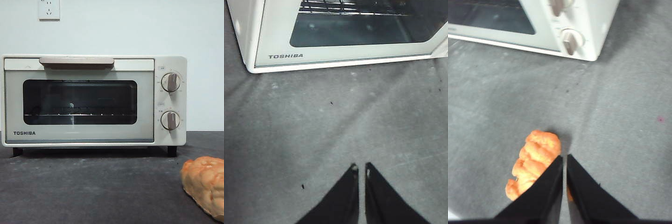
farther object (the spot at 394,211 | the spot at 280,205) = spot at 280,205
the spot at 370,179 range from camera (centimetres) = 10.0
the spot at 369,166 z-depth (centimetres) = 12.4
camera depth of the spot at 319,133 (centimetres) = 35.5
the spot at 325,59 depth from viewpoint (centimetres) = 37.2
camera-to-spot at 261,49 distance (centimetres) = 31.0
